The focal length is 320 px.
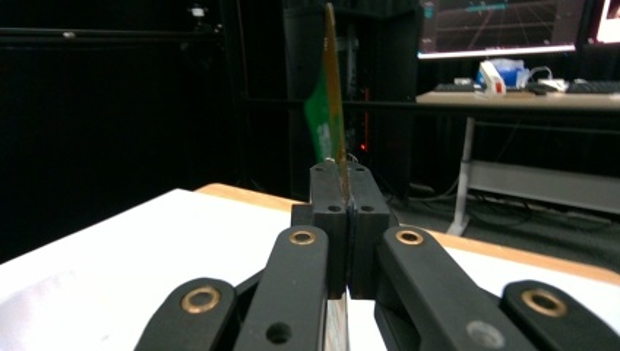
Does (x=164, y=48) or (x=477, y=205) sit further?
(x=477, y=205)

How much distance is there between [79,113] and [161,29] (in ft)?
1.498

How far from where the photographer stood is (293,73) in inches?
62.69

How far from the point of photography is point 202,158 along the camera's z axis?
156.2 cm

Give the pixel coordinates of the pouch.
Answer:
(331, 88)

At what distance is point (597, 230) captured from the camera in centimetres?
155.4

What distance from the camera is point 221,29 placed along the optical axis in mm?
1462

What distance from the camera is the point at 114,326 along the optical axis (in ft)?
1.183

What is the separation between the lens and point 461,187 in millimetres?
1551

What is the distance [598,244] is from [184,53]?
2061 mm

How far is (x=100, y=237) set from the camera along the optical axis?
1.831ft

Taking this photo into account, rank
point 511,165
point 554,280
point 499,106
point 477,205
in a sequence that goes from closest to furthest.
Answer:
1. point 554,280
2. point 499,106
3. point 511,165
4. point 477,205

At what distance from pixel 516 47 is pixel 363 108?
0.743 m

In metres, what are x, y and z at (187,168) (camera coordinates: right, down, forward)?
(-0.575, -0.030, 1.503)

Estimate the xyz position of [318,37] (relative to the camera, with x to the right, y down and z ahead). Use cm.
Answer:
(4.2, -68.0, 156.3)

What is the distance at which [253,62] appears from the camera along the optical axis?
5.096ft

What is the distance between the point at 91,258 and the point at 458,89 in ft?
4.351

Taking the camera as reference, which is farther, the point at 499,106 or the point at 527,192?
the point at 527,192
